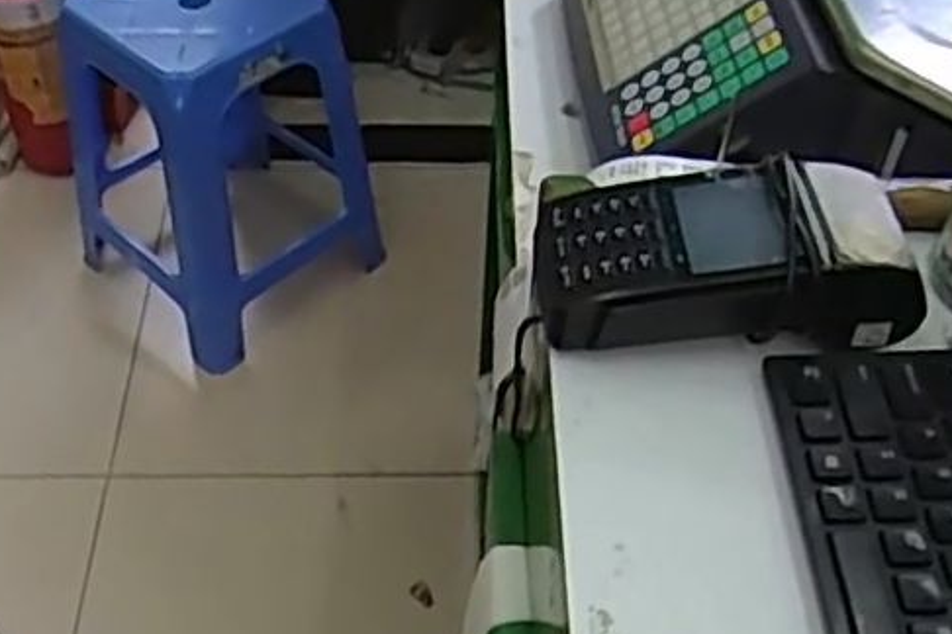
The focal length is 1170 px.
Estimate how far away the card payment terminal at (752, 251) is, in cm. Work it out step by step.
Edge pixels: (532, 256), (912, 253)
Physical size: about 16.8 cm
Size in the image = sqrt((912 - 532)^2 + (256 - 253)^2) = 380 px
Distance from the camera = focal length * physical size / size in the image = 1170 * 16.8 / 380 = 51.7 cm
